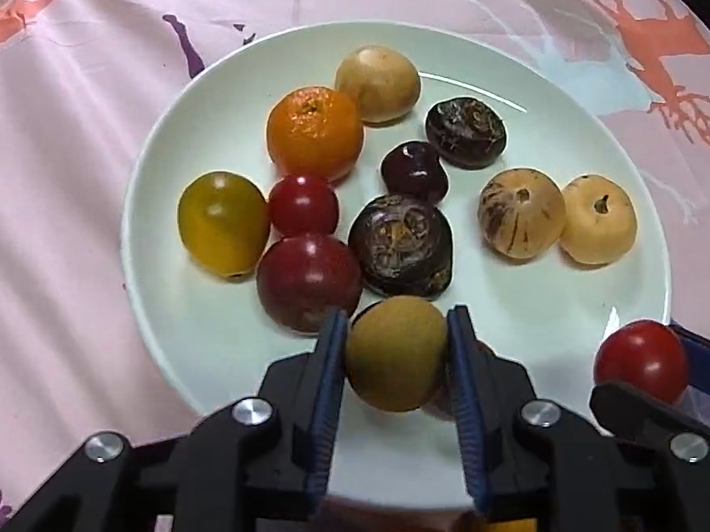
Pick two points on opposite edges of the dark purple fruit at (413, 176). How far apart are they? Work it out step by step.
Actual size ≈ 2.7 cm
Edge pixels: (388, 188), (440, 164)
Size in pixels = sqrt((440 - 388)^2 + (188 - 164)^2) = 57 px
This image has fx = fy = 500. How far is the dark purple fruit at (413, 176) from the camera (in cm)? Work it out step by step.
Depth = focal length * actual size / size in pixels = 500 * 2.7 / 57 = 23.7 cm
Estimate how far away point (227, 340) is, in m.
0.18
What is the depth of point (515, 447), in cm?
7.5
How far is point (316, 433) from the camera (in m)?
0.08
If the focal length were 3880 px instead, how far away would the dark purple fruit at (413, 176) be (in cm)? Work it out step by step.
Depth = focal length * actual size / size in pixels = 3880 * 2.7 / 57 = 183.8 cm
